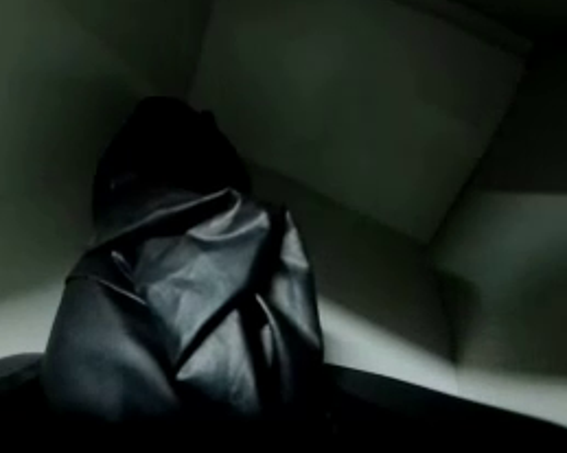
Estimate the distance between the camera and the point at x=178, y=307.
The depth is 9.2 cm.
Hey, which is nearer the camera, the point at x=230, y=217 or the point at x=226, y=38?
Going with the point at x=230, y=217.
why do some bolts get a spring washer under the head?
It's meant to help keep the bolt from working loose under vibration.
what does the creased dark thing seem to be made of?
It looks like a shiny, flexible material such as leather or coated fabric.
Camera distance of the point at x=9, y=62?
Roughly 11.0 cm.
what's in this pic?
A dim, tilted view of a dark, shiny, creased bundle with a black rounded shape above it, against grey-green walls or panels.
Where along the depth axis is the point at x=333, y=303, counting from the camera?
About 21.7 cm.
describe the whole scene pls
The scene is very dark, with a glossy, wrinkled dark object on the left and a black shape at its top. Behind it are plain grey-green surfaces meeting at angles, with paler patches of light low on both sides. The bottom edge is almost completely black.
